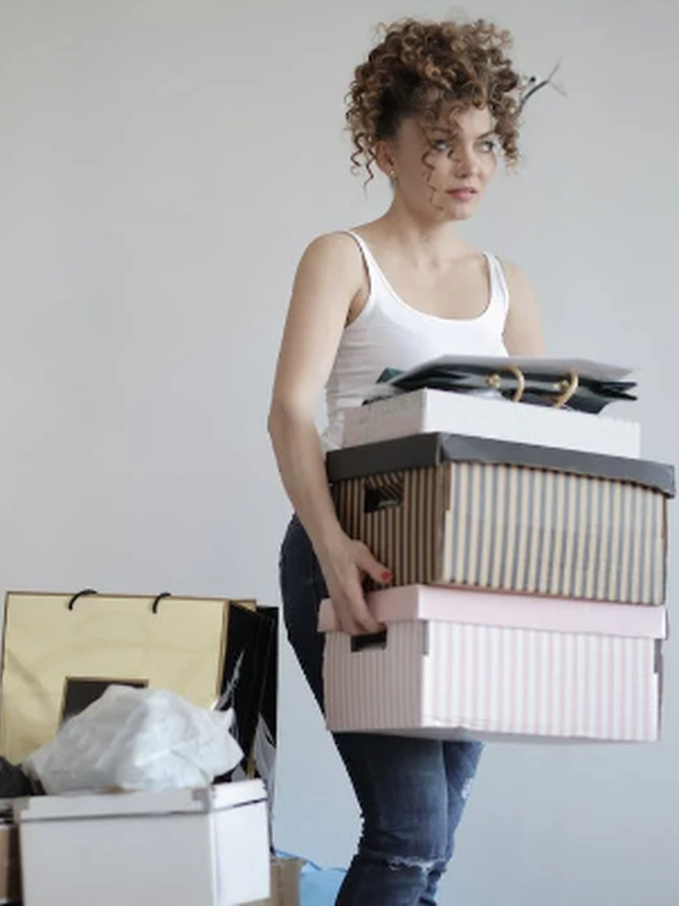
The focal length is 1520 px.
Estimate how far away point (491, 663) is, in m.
1.367
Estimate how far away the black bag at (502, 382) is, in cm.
141.2
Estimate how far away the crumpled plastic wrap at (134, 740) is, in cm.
170.9
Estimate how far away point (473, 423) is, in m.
1.377
